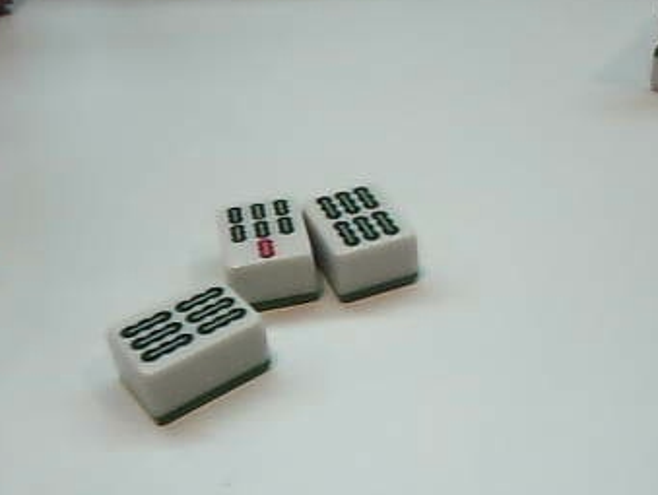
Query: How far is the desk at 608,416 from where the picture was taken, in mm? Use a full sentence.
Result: The desk at 608,416 appears at a camera distance of 267 millimeters.
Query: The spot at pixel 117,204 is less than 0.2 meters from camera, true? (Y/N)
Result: N
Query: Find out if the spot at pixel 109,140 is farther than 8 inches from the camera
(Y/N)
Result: Y
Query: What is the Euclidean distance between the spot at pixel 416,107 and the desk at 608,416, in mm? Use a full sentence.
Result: The distance of the spot at pixel 416,107 from the desk at 608,416 is about 232 millimeters.
